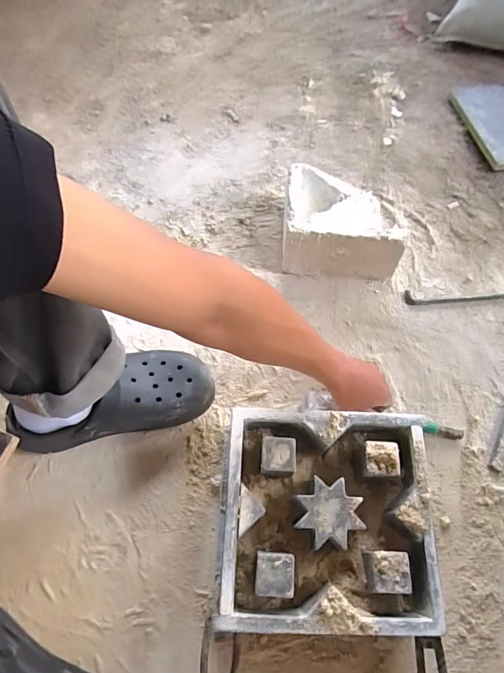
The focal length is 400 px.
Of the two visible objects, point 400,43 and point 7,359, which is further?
point 400,43

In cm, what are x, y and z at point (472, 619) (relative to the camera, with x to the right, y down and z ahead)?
(28.3, 36.3, 46.5)

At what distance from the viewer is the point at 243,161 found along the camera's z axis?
869 mm

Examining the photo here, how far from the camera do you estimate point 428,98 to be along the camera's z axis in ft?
3.197

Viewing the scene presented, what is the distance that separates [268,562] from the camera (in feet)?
1.281

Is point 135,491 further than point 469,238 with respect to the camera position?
No

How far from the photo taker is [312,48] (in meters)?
1.090

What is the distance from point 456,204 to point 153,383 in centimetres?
70.4

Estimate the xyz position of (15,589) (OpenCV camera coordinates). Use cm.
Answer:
(-29.5, 31.8, 48.5)

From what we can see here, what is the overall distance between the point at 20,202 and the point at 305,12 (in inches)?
51.51

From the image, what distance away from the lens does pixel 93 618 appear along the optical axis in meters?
0.471

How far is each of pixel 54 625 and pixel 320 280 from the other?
63.4cm

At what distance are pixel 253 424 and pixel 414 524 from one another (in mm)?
216

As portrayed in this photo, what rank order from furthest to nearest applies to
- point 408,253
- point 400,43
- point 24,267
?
1. point 400,43
2. point 408,253
3. point 24,267

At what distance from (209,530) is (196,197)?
2.001 ft

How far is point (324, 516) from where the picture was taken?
412 mm

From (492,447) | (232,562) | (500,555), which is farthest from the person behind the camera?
(492,447)

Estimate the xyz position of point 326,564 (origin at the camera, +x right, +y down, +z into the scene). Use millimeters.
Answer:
(85, 261, 429)

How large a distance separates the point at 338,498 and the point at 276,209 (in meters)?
0.574

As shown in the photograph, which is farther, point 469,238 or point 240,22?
point 240,22

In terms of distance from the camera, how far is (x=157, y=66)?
1013 millimetres

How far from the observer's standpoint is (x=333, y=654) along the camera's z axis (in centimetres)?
45.2

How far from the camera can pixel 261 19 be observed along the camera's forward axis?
1.138 m
